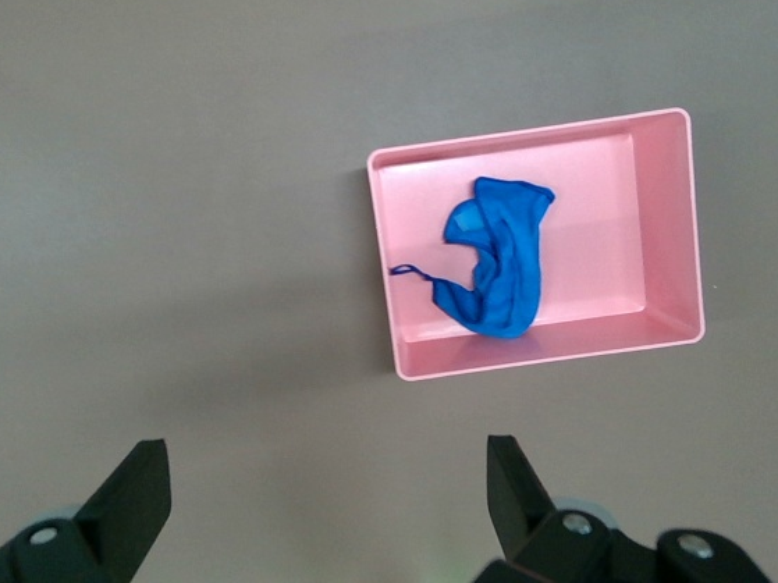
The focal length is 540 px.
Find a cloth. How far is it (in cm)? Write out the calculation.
Location: (500, 265)
Opposite edges: (448, 314), (541, 187)
Size in the image = √((541 - 448)² + (314 - 187)²) = 157 px
Physical size ≈ 18.4 cm
Distance = focal length · physical size / size in the image = 540 · 18.4 / 157 = 63.3 cm
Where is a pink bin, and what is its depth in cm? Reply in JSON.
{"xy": [535, 358], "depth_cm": 57.4}
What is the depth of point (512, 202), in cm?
61.9
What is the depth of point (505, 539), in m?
0.129
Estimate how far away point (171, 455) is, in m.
0.687
